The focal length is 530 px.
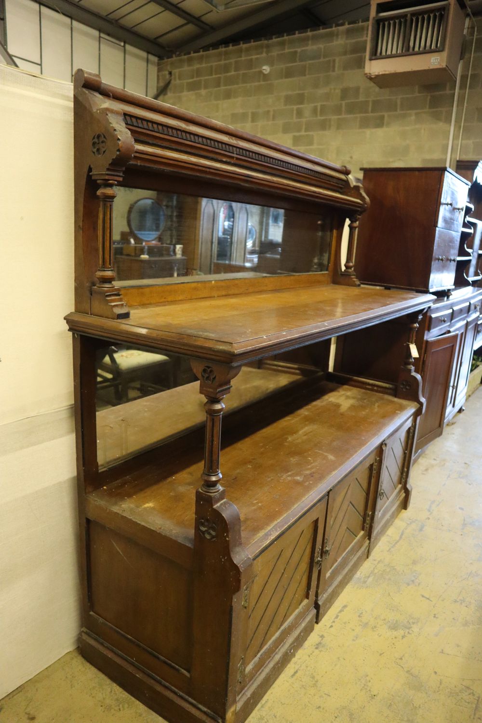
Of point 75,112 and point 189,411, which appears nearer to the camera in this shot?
point 75,112

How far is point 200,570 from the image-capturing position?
1.39 metres

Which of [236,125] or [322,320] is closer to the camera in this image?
[322,320]

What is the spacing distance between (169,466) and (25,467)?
0.47 metres

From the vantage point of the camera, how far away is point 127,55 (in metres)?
6.29

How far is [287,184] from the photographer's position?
2.01m

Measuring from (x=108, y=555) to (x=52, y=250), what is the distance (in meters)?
0.94

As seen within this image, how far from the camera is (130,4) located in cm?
546

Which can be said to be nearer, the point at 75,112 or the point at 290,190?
the point at 75,112

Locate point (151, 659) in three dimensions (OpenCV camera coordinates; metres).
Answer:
(-0.27, 0.90, 1.60)

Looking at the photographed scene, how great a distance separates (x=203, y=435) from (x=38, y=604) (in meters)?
0.80

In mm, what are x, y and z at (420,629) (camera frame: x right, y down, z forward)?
(698, 1042, 2047)

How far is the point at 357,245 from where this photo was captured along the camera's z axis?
3.21m

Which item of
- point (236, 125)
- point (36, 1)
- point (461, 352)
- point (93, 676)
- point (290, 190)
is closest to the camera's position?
point (93, 676)

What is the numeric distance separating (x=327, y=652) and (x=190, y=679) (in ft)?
2.04

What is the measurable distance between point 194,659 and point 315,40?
19.2 feet

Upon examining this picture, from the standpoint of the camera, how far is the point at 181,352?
49.0 inches

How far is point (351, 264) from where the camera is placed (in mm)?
2807

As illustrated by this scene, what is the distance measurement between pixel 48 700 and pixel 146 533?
0.67 meters

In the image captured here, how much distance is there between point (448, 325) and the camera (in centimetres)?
353

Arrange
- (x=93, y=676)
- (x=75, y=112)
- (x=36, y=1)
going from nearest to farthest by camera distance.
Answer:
1. (x=75, y=112)
2. (x=93, y=676)
3. (x=36, y=1)

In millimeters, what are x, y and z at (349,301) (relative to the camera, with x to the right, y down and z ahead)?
(439, -242, 2125)

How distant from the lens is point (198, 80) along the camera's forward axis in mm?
6398
